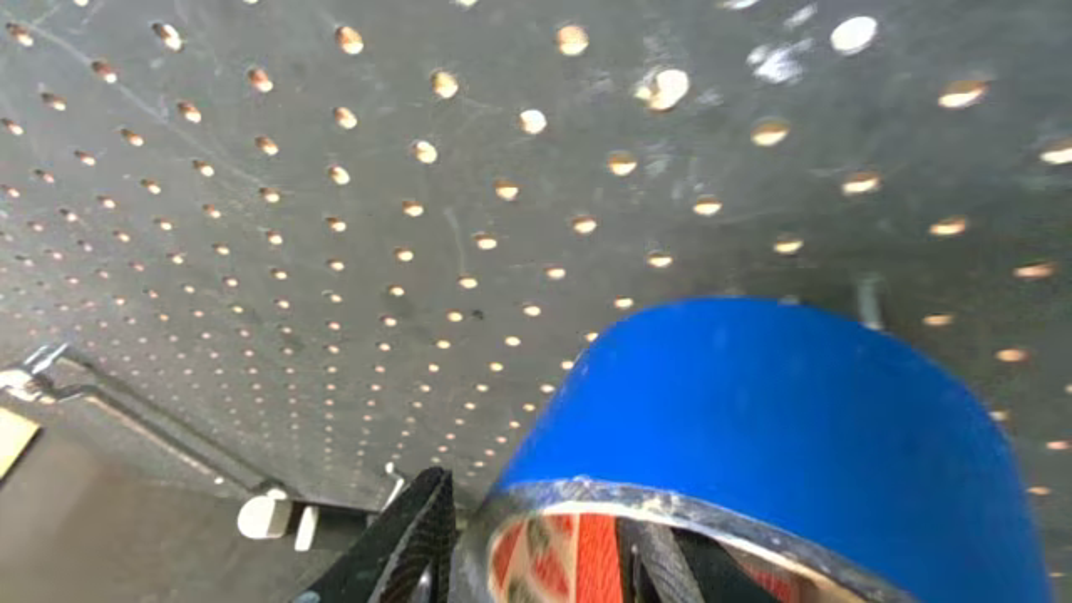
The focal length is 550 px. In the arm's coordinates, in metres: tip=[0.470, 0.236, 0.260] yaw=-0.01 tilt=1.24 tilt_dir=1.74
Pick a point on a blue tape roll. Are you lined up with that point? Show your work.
Blue tape roll: pixel (771, 417)
Spot straight below the gripper: (534, 475)
Error right in the picture ~ 0.042 m
Error up in the picture ~ -0.004 m
Picture right, in the arm's axes = (cos(yaw), sin(yaw)) = (cos(-0.01), sin(-0.01)) = (1.000, -0.010)
Picture up, in the arm's axes = (-sin(yaw), cos(yaw)) = (0.010, 1.000)
Move = error right * picture right + error up * picture up = 0.042 * (1.000, -0.010) + (-0.004) * (0.010, 1.000) = (0.042, -0.004) m
New position = tip + move = (0.470, 0.236) + (0.042, -0.004) = (0.512, 0.232) m
Distance to move = sqrt(0.042**2 + (-0.004)**2) = 0.042 m
Lined up (within 0.02 m)? 0.042 >= 0.02, so no
